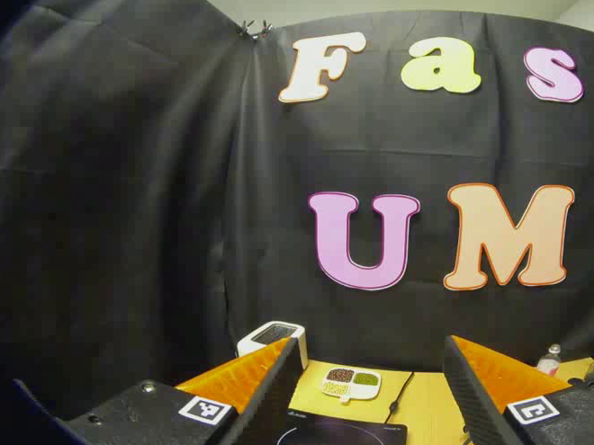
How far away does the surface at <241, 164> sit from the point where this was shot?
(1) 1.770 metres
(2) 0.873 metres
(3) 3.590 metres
(2)

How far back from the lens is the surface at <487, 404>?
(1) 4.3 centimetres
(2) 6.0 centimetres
(2)

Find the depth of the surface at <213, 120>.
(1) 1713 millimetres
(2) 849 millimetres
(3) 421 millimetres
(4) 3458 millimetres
(2)

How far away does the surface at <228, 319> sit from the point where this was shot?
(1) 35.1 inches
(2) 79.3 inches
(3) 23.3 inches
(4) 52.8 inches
(1)

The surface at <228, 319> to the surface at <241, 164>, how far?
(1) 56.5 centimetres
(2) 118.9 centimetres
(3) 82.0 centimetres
(1)

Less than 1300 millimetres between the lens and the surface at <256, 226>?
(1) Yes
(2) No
(1)

